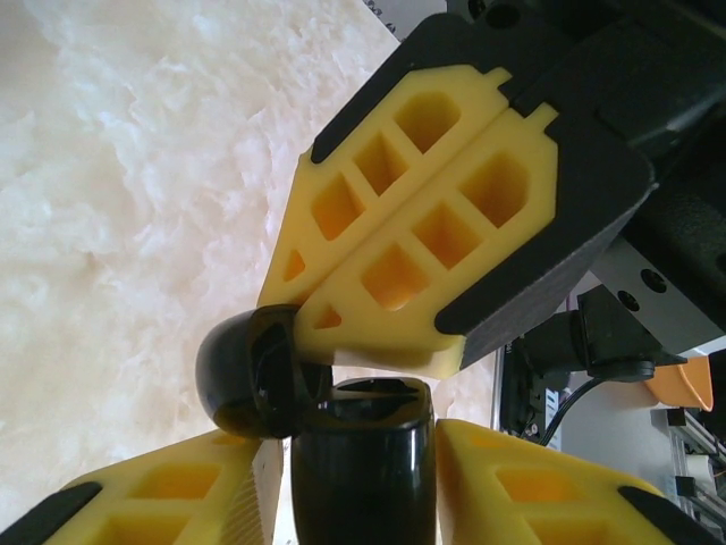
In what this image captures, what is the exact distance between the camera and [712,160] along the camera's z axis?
84 millimetres

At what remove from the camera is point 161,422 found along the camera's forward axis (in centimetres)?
23.2

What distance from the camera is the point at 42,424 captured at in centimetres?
19.9

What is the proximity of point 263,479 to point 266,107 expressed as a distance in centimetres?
30.6

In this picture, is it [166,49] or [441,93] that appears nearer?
[441,93]

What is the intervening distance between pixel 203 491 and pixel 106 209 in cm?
21.4

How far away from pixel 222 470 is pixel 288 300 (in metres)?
0.03

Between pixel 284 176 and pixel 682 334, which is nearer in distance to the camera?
pixel 682 334

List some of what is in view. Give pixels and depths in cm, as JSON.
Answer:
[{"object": "black charging case", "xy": [363, 464], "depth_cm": 6.4}]

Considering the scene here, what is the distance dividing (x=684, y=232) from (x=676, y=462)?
0.87 meters

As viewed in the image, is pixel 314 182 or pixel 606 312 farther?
pixel 606 312

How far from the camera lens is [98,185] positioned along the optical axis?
240mm

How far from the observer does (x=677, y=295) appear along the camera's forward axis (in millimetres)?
98

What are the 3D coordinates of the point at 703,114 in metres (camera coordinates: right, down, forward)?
(0.051, -0.024, 0.065)

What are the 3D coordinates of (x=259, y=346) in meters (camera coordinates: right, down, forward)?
(-0.016, 0.011, 0.072)

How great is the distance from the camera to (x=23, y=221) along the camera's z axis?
21.3cm

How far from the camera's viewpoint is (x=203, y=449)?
0.08 meters

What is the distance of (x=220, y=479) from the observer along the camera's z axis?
0.07 m
